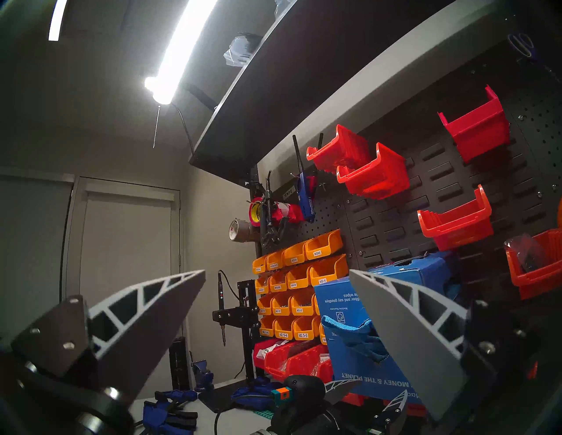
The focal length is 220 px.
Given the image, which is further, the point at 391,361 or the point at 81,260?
the point at 81,260

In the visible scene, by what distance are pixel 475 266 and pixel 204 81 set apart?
2044 millimetres

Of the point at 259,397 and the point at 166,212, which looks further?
the point at 166,212

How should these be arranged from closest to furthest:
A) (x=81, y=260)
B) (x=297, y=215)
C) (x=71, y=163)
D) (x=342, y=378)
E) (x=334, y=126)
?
(x=342, y=378) < (x=297, y=215) < (x=334, y=126) < (x=81, y=260) < (x=71, y=163)

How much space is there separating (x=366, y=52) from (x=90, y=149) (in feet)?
8.71

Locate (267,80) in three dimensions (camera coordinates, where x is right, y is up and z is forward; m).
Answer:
(-0.029, 0.399, 0.600)

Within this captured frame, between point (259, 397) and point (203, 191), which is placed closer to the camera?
point (259, 397)

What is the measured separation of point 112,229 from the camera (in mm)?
1919

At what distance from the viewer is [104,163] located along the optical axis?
2.02 meters

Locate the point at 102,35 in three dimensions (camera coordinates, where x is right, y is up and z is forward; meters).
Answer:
(-1.279, 1.319, 1.127)

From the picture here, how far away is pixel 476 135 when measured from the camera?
0.29 metres

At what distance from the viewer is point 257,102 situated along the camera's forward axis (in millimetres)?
676

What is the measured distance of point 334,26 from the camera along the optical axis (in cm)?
45.9

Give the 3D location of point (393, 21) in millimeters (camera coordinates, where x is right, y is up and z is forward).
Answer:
(303, 505, 443)

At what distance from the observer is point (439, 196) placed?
425 mm

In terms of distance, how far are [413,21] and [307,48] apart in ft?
0.99

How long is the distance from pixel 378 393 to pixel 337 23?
755 millimetres

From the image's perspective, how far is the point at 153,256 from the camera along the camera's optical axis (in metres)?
2.08

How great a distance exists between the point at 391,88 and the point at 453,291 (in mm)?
655

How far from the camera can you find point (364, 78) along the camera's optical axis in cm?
72.8

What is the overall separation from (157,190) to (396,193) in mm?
2438

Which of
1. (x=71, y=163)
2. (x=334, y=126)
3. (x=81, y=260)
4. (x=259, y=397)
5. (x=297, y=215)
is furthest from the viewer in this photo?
(x=71, y=163)

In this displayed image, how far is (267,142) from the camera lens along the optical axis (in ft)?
2.90
